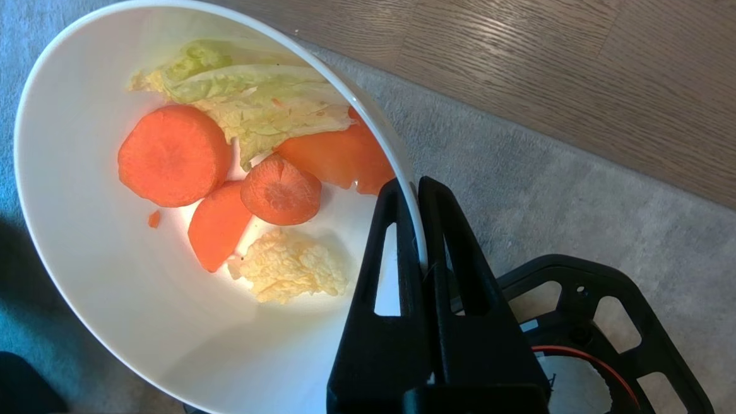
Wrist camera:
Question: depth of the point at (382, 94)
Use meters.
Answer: 0.689

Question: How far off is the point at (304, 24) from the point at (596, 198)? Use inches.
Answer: 22.7

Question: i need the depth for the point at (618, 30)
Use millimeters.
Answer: 603

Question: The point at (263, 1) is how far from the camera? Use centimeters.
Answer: 69.6

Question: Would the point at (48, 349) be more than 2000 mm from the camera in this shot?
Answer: no

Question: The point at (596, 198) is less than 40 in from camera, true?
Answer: yes

